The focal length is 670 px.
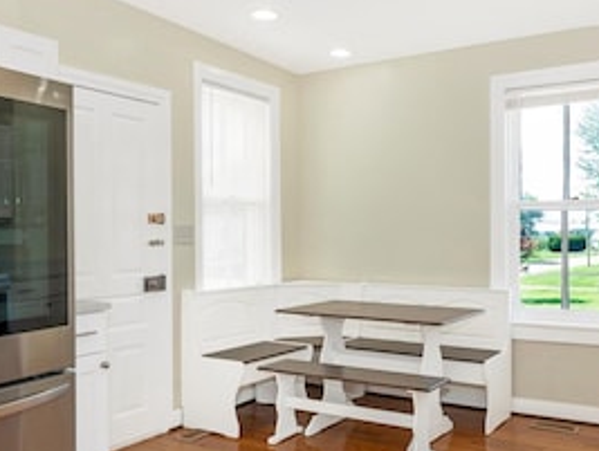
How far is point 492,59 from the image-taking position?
4.56m

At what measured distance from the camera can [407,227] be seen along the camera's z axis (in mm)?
4934

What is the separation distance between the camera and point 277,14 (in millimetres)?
4024

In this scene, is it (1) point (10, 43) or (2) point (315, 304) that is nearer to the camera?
(1) point (10, 43)

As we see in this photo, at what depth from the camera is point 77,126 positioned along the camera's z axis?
3.64m

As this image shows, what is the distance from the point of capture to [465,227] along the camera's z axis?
15.3ft

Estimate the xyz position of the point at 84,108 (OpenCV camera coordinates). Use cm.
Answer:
(-113, -62, 366)

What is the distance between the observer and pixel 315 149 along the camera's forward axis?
5.39 metres

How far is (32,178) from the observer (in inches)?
100

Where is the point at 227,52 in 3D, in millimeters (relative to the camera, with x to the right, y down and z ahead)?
(-480, -1198, 4690)

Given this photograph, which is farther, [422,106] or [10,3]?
[422,106]

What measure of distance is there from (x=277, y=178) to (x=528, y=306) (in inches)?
82.1

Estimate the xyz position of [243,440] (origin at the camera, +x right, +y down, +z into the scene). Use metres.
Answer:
(-0.32, 1.29, 4.02)

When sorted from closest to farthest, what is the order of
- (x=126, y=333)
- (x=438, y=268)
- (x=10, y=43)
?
1. (x=10, y=43)
2. (x=126, y=333)
3. (x=438, y=268)

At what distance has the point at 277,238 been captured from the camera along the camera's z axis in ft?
17.0

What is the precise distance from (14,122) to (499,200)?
10.4 ft

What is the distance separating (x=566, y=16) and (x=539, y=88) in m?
0.54

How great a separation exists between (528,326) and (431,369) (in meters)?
0.86

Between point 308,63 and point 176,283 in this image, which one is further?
point 308,63

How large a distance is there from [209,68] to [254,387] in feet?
7.44

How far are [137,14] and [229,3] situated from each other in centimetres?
57

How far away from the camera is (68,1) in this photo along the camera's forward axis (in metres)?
3.61

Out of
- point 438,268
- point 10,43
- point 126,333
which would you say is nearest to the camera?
point 10,43
